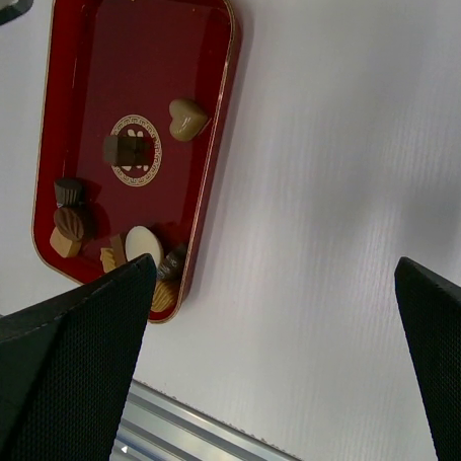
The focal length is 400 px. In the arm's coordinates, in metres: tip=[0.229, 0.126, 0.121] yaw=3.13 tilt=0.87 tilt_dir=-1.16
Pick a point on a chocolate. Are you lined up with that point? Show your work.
Chocolate: at (123, 149)
Spot straight below the gripper: (352, 230)
Error right in the image ≈ -0.172 m
Error up in the image ≈ 0.052 m
Image right, in the arm's axes = (cos(yaw), sin(yaw)) = (cos(3.13), sin(3.13)) = (-1.000, 0.012)
Image up, in the arm's axes = (-sin(yaw), cos(yaw)) = (-0.012, -1.000)
Move = error right × image right + error up × image up = -0.172 × (-1.000, 0.012) + 0.052 × (-0.012, -1.000) = (0.171, -0.054) m
Goal = tip + move = (0.229, 0.126) + (0.171, -0.054) = (0.400, 0.072) m
Length of the move = √(0.171² + (-0.054)²) = 0.179 m
Lined up (within 0.02 m)? 0.179 ≥ 0.02, so no
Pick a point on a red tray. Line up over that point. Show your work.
Red tray: at (139, 43)
Spot straight below the gripper: (352, 230)
Error right in the image ≈ -0.164 m
Error up in the image ≈ 0.131 m
Image right, in the arm's axes = (cos(yaw), sin(yaw)) = (cos(3.13), sin(3.13)) = (-1.000, 0.012)
Image up, in the arm's axes = (-sin(yaw), cos(yaw)) = (-0.012, -1.000)
Move = error right × image right + error up × image up = -0.164 × (-1.000, 0.012) + 0.131 × (-0.012, -1.000) = (0.162, -0.133) m
Goal = tip + move = (0.229, 0.126) + (0.162, -0.133) = (0.391, -0.007) m
Length of the move = √(0.162² + (-0.133)²) = 0.210 m
Lined up to begin with (within 0.02 m)? 0.210 ≥ 0.02, so no
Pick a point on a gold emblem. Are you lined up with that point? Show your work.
Gold emblem: at (134, 126)
Spot straight below the gripper: (352, 230)
Error right in the image ≈ -0.173 m
Error up in the image ≈ 0.071 m
Image right, in the arm's axes = (cos(yaw), sin(yaw)) = (cos(3.13), sin(3.13)) = (-1.000, 0.012)
Image up, in the arm's axes = (-sin(yaw), cos(yaw)) = (-0.012, -1.000)
Move = error right × image right + error up × image up = -0.173 × (-1.000, 0.012) + 0.071 × (-0.012, -1.000) = (0.172, -0.073) m
Goal = tip + move = (0.229, 0.126) + (0.172, -0.073) = (0.401, 0.053) m
Length of the move = √(0.172² + (-0.073)²) = 0.187 m
Lined up (within 0.02 m)? 0.187 ≥ 0.02, so no
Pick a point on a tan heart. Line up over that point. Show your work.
Tan heart: at (188, 117)
Spot straight below the gripper: (352, 230)
Error right in the image ≈ -0.113 m
Error up in the image ≈ 0.074 m
Image right, in the arm's axes = (cos(yaw), sin(yaw)) = (cos(3.13), sin(3.13)) = (-1.000, 0.012)
Image up, in the arm's axes = (-sin(yaw), cos(yaw)) = (-0.012, -1.000)
Move = error right × image right + error up × image up = -0.113 × (-1.000, 0.012) + 0.074 × (-0.012, -1.000) = (0.112, -0.075) m
Goal = tip + move = (0.229, 0.126) + (0.112, -0.075) = (0.341, 0.051) m
Length of the move = √(0.112² + (-0.075)²) = 0.135 m
Lined up to begin with (within 0.02 m)? 0.135 ≥ 0.02, so no
